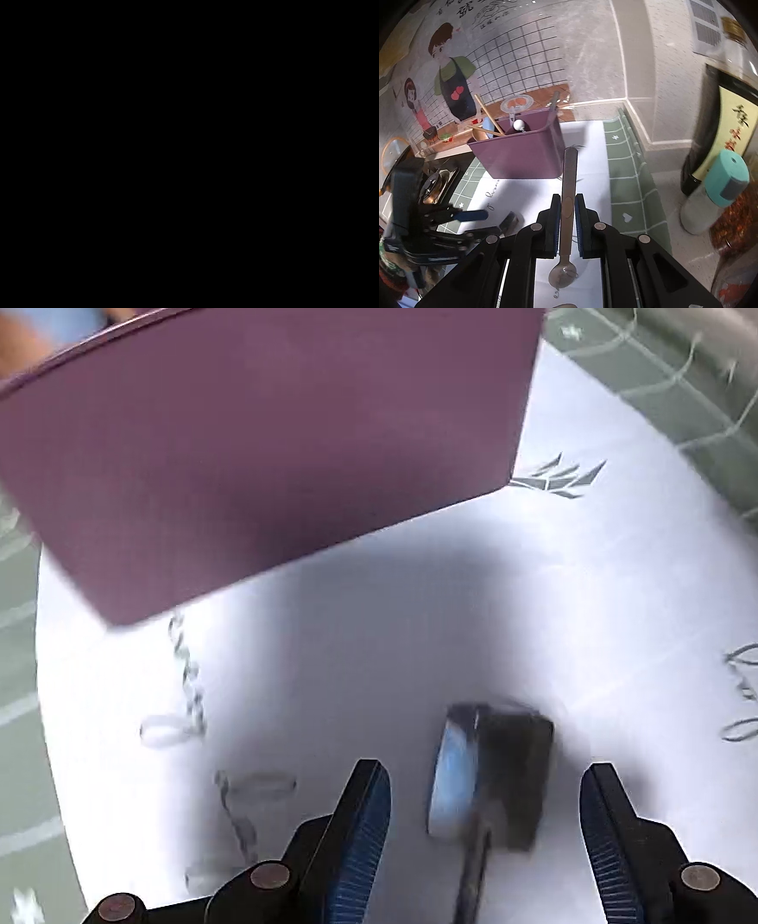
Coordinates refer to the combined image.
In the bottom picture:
What is the depth value of the spot at column 158, row 488?
Answer: 14.6 cm.
Please report the distance between the lens and the purple utensil holder near column 274, row 424.
Answer: 14.5 cm.
How far off is the spot at column 309, row 671 from whoever took this picture?
Answer: 17.2 cm.
Depth reading at the dark metal utensil near column 480, row 787?
Answer: 14.3 cm.
Based on this photo, what's the distance between the spot at column 746, row 687 and the purple utensil holder near column 274, row 424?
Answer: 18.0 cm.
